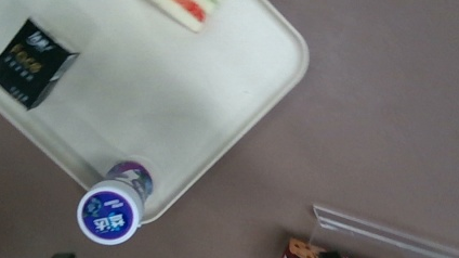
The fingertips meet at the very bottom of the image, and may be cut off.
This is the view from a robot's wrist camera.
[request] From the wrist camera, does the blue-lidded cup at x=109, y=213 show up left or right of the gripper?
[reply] left
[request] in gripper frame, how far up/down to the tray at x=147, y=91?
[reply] up 4.0 cm
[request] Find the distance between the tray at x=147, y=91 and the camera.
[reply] approximately 42.7 cm
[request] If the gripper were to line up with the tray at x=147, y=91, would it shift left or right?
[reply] left
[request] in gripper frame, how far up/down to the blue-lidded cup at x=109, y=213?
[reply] down 5.9 cm
